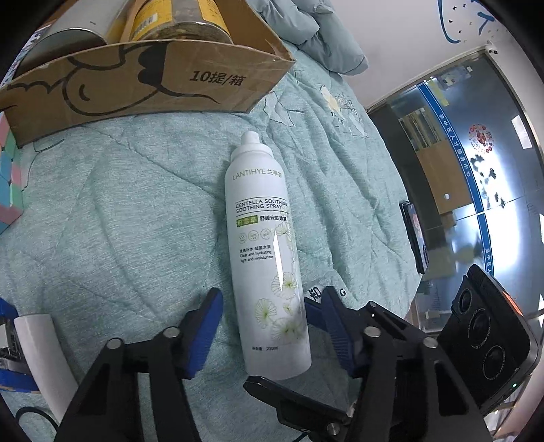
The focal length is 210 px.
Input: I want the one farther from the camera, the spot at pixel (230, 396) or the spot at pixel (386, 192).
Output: spot at pixel (386, 192)
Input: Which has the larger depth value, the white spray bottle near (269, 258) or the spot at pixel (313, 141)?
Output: spot at pixel (313, 141)
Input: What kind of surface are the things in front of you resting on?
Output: A wrinkled, pale blue-green cloth
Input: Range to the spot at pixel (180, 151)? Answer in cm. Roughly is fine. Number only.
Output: 13
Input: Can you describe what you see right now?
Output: A white bottle labelled as a centella soothing spray lies on a pale blue-green cloth beside black gripper fingers, with a cardboard box at the top and other items along the left edge.
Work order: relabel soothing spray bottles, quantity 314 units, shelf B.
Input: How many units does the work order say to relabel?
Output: The work order says to relabel 314 units.
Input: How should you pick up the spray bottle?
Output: Grip gently around the middle of its body
